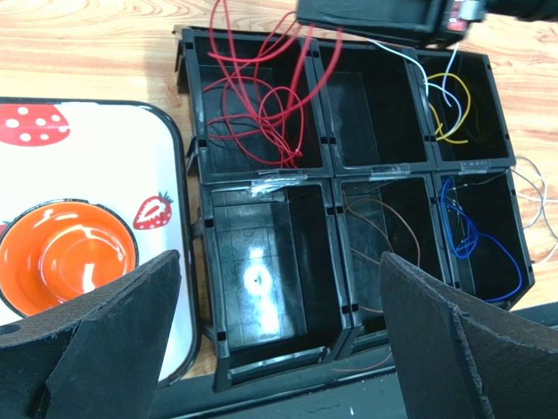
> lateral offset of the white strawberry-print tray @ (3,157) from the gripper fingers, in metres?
Left 0.244 metres
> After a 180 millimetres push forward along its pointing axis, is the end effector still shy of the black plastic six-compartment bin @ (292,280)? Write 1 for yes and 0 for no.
0
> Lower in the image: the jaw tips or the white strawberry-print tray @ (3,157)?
The jaw tips
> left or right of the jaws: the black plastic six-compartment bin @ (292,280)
Right
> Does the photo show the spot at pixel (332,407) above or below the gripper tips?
Below
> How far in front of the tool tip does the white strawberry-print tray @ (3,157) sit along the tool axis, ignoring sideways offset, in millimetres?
164 millimetres
